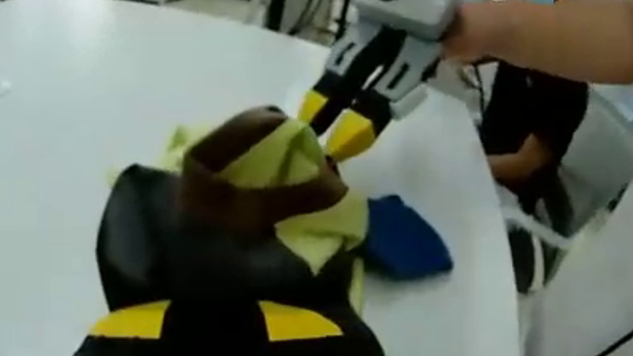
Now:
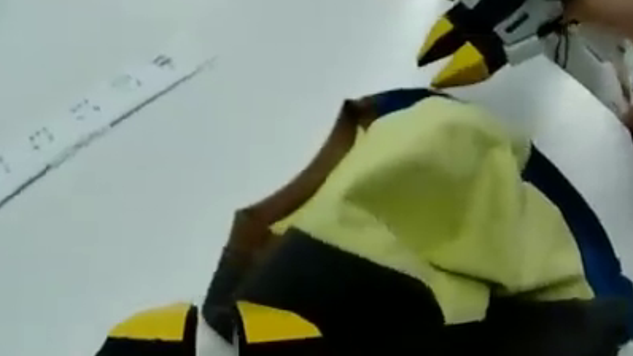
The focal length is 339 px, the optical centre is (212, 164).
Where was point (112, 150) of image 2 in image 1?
out of view
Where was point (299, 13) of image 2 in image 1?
[89, 52]
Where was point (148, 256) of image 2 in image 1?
out of view
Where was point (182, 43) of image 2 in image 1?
out of view
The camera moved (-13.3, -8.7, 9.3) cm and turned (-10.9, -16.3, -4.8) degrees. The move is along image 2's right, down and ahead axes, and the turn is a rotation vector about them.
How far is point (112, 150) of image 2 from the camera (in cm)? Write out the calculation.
In image 1: out of view, so can't triangulate
Depth ≈ 22.7 cm
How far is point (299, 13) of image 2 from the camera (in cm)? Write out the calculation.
In image 1: (89, 52)
Lens distortion: too large to triangulate
Depth ≈ 35.3 cm
